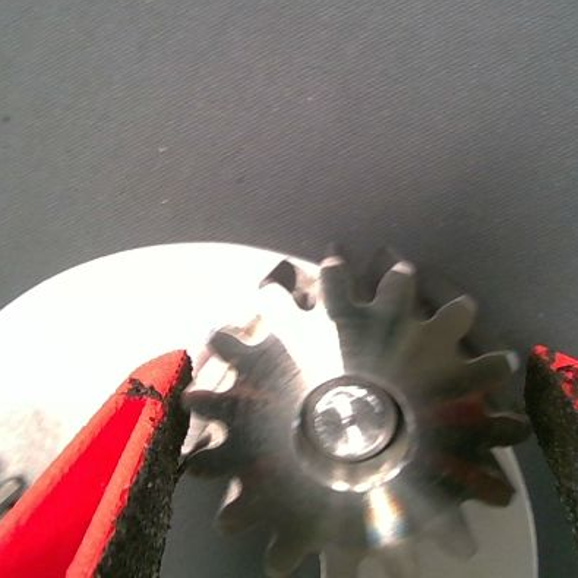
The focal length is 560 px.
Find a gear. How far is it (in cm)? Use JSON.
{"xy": [353, 452], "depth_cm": 8.0}
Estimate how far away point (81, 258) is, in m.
0.12
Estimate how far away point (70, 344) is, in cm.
11.8
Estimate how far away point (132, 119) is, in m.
0.12
